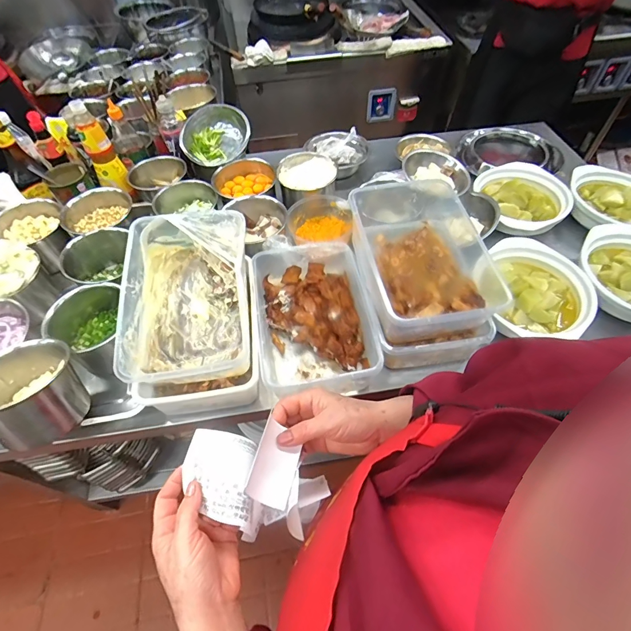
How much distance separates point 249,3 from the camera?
1982mm

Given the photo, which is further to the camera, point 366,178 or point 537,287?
point 366,178

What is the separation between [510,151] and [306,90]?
1.03 meters

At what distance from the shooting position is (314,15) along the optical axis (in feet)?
5.21

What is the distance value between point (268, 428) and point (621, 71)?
2245mm

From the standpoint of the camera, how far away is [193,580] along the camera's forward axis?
310 millimetres

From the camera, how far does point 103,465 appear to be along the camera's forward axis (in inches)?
38.10

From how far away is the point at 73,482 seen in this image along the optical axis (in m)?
1.08

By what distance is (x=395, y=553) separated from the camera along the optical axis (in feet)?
0.71

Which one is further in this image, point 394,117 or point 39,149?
point 394,117

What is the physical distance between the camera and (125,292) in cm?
62.1

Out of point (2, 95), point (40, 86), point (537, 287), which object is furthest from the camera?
point (40, 86)

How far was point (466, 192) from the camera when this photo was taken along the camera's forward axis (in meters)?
0.89

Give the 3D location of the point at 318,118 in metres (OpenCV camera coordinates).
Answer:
(0.016, -0.971, 1.839)

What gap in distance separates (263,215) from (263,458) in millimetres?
666

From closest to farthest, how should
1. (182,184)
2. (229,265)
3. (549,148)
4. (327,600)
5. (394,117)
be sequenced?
(327,600) → (229,265) → (182,184) → (549,148) → (394,117)

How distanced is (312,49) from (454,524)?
193.9cm

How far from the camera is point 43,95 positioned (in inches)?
58.81

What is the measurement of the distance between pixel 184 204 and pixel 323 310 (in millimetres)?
528

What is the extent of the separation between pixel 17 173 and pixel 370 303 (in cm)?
91.8

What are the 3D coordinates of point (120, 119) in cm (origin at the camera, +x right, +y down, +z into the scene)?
(-49.2, -49.4, 94.3)

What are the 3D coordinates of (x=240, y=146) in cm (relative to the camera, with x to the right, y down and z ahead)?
(-20.3, -45.4, 100.6)

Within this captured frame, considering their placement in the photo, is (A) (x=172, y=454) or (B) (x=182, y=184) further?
(A) (x=172, y=454)
